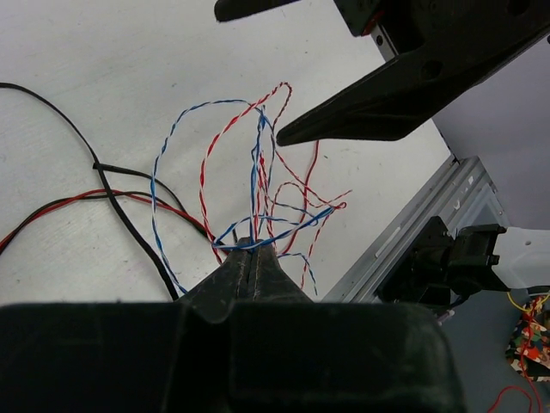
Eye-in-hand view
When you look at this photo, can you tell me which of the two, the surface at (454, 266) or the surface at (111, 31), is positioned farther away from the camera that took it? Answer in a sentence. The surface at (454, 266) is deeper.
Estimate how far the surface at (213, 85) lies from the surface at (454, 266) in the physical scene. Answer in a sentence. I'd say 40.1cm.
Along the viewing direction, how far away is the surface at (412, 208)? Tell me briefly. Depth: 58.3cm.
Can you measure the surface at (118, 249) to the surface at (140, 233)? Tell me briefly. 2.8cm
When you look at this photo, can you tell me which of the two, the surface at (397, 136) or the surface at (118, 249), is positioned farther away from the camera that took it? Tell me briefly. The surface at (118, 249), by depth.
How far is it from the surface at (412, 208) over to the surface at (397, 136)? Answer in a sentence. The distance is about 42.5cm.
